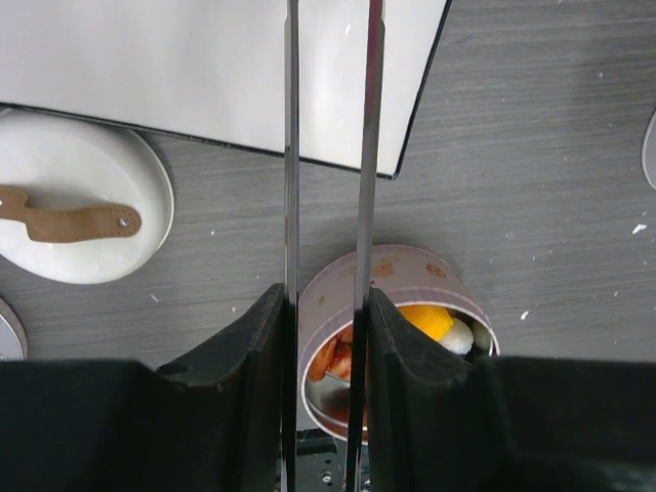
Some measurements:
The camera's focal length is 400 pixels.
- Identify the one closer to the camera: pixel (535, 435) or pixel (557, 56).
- Pixel (535, 435)
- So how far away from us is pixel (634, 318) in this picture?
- About 354 millimeters
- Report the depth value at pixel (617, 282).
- About 331 millimeters
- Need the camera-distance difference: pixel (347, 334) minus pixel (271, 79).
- About 80 millimeters
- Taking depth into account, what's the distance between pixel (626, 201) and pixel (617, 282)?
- About 77 millimeters
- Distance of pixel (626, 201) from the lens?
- About 291 millimeters
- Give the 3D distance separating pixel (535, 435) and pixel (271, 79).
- About 209 millimeters
